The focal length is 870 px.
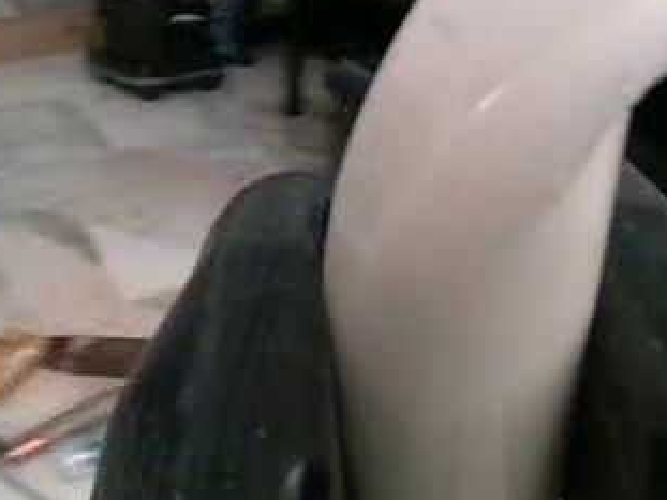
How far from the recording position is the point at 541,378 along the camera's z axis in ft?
0.221

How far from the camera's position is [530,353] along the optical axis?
2.58 inches

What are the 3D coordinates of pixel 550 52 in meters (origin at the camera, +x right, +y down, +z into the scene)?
(0.021, -0.019, 0.083)

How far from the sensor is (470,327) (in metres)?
0.064

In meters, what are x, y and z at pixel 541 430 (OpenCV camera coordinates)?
(0.017, 0.014, 0.071)

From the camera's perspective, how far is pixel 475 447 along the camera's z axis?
0.070 meters

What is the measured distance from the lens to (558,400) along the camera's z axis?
70 mm

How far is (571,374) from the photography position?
0.068 m

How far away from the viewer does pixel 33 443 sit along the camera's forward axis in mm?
1082

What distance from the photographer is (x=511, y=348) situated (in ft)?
0.213

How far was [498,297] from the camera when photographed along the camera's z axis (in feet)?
0.208
